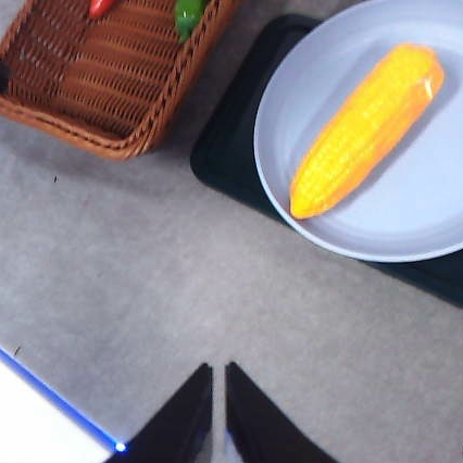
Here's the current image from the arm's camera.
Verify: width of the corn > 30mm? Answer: yes
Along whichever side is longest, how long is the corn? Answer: 138mm
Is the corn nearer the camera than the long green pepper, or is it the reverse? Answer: the corn
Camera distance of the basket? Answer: 460mm
